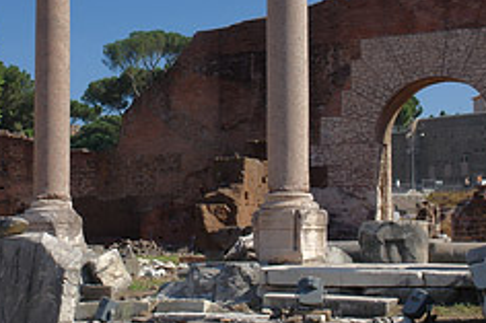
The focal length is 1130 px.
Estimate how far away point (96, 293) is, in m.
12.844
